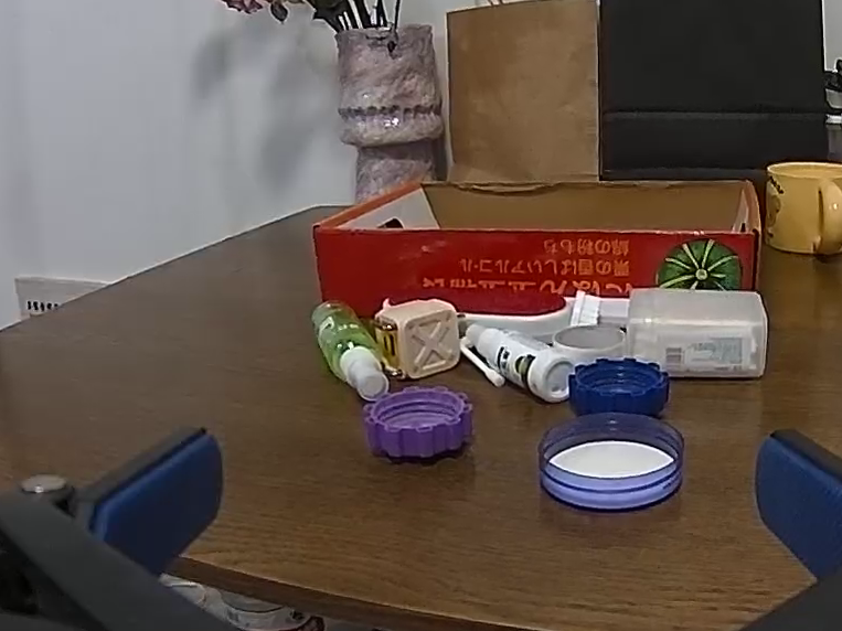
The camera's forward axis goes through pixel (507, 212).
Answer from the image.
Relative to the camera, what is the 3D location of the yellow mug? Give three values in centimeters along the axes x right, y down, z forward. (29.8, -4.0, 73.2)
